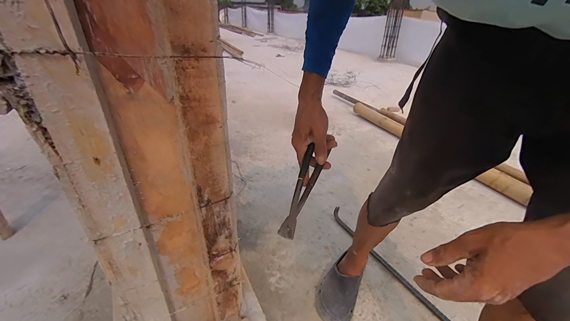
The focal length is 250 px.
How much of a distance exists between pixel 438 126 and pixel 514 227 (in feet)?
0.684

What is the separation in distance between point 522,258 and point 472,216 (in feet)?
3.602

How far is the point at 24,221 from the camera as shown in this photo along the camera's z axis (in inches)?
41.15

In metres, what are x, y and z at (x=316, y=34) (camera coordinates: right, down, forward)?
(0.055, -0.221, 0.442)

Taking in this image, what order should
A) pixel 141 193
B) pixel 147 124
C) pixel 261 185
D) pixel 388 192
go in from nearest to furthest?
pixel 147 124, pixel 141 193, pixel 388 192, pixel 261 185

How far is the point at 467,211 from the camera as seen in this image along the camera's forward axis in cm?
115.3

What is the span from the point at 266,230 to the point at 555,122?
88.6 cm

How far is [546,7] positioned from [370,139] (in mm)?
1590

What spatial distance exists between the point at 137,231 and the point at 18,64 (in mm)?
256

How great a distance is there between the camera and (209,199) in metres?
0.442

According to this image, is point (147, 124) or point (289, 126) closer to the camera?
point (147, 124)

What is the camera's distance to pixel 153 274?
452 millimetres

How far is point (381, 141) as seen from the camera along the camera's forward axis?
5.603 feet

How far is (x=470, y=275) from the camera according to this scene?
275 millimetres

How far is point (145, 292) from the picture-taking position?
0.463 meters

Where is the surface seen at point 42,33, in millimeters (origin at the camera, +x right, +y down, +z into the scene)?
(-240, -125, 248)

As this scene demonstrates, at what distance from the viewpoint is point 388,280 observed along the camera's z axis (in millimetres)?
851

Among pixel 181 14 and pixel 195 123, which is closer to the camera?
pixel 181 14

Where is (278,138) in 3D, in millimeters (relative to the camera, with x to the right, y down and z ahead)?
(-43, -154, 1761)

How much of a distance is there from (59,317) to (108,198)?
68.3 centimetres

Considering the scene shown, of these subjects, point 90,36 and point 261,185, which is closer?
point 90,36

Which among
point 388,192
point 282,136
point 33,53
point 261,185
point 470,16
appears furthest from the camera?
point 282,136

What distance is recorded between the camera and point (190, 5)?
0.302 metres
